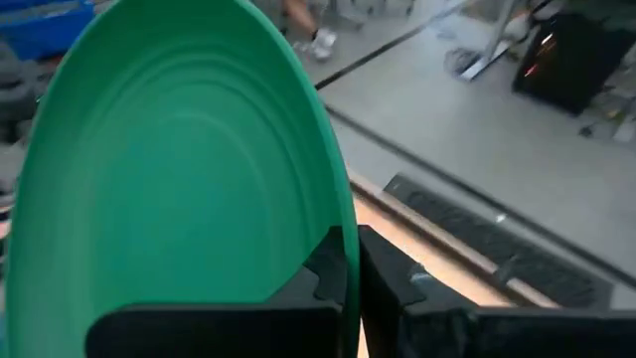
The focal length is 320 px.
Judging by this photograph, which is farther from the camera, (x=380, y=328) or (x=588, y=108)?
(x=588, y=108)

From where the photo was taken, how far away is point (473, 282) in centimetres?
54.8

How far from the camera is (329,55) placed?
2.68m

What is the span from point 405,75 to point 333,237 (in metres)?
2.75

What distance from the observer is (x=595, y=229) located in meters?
1.63

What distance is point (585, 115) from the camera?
2230 millimetres

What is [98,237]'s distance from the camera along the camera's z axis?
178 millimetres

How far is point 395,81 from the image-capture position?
254.4 cm

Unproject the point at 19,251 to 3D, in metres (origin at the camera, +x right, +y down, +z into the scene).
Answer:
(-0.164, 0.039, 0.173)

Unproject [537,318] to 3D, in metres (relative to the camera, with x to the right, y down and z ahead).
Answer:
(0.023, 0.015, 0.034)

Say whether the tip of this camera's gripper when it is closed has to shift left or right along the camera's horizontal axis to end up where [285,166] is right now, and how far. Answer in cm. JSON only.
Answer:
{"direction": "left", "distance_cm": 2.5}

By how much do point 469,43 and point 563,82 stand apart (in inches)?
37.55

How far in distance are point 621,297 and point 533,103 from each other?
1.44 metres

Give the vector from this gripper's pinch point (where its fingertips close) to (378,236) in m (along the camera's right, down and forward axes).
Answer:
(0.006, -0.002, -0.016)

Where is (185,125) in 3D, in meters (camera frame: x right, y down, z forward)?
(-0.067, -0.027, 0.159)

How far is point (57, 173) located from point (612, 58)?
9.225ft

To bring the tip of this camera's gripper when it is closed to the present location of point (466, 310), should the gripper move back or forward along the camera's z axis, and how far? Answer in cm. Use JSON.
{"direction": "back", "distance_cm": 7.1}

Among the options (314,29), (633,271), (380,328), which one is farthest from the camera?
(314,29)

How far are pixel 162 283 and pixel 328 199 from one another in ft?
0.34

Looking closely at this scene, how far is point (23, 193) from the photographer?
0.578 feet

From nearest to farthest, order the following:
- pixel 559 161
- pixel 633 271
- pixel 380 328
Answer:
pixel 380 328, pixel 633 271, pixel 559 161

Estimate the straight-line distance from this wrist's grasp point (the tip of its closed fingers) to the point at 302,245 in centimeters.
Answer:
2.6

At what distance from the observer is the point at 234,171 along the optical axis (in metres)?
0.15

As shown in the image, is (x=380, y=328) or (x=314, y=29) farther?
(x=314, y=29)

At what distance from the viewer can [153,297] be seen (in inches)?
6.36

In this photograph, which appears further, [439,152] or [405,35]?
[405,35]

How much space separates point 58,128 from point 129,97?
0.152 ft
